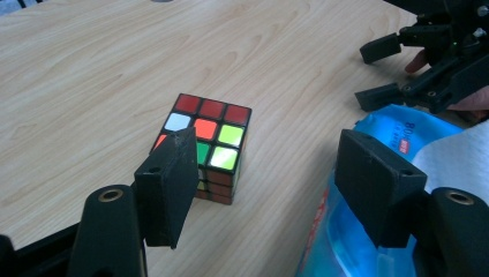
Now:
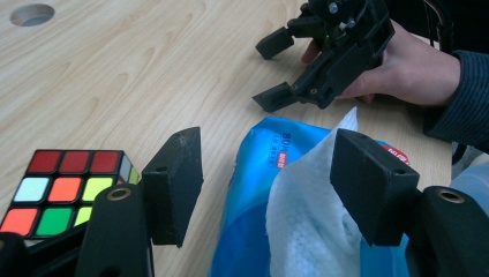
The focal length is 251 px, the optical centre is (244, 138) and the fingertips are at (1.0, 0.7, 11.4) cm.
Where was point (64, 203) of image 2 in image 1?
[203, 139]
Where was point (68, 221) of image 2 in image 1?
[206, 154]
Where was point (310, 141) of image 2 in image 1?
[437, 133]
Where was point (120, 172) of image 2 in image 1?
[248, 125]
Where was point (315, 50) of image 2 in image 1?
[423, 61]
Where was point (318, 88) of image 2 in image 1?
[438, 91]
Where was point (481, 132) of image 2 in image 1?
out of view
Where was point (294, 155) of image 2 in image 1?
[417, 143]
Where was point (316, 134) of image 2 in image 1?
[446, 128]
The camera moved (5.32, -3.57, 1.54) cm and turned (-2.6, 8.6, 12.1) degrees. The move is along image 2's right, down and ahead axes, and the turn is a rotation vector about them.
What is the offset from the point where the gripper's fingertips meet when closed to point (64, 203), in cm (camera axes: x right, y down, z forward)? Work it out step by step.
In image 1: (203, 139)
Lens distortion: small
With the camera's turn undone = (203, 139) rotated by (2.6, -8.6, -12.1) degrees = (163, 140)
Disparity in x = 163 - 64 = 99 px
Pixels from centre = 163 - 244 = -81 px
Depth = (focal length * move right - pixels from centre * move ahead) / disparity = (251 * 5.32 - (-81) * 1.54) / 99 = (1335.32 - (-124.74)) / 99 = 1460.06 / 99 = 14.7 cm
Right of the camera: about -10.7 cm
Down from the camera: about 3.8 cm
Offset = (right, down, depth) - fingertips = (-10.7, 3.8, 14.7) - (1.0, 0.7, 11.4) = (-11.7, 3.1, 3.3) cm
Would the fingertips close on that exact spot? no
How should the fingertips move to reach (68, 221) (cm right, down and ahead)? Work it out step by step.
In image 1: (206, 154)
Lens distortion: small
With the camera's turn undone = (206, 154) rotated by (2.6, -8.6, -12.1) degrees = (170, 155)
Disparity in x = 170 - 68 = 102 px
Pixels from centre = 170 - 244 = -74 px
Depth = (focal length * move right - pixels from centre * move ahead) / disparity = (251 * 5.32 - (-74) * 1.54) / 102 = (1335.32 - (-113.96)) / 102 = 1449.28 / 102 = 14.2 cm
Right of the camera = (x - centre x) * depth / focal length = (68 - 244) * 14.2 / 251 = -10.0 cm
Down from the camera = (y - centre y) * depth / focal length = (221 - 138) * 14.2 / 251 = 4.7 cm
Offset = (right, down, depth) - fingertips = (-10.0, 4.7, 14.2) - (1.0, 0.7, 11.4) = (-11.0, 4.0, 2.8) cm
Would the fingertips close on that exact spot? no
